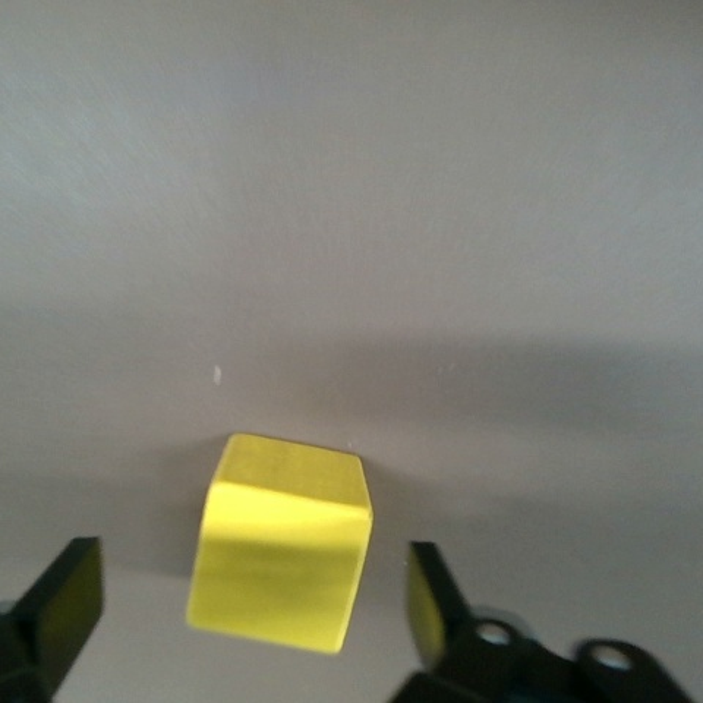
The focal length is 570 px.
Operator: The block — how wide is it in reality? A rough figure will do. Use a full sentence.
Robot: The block is approximately 2 inches in width.
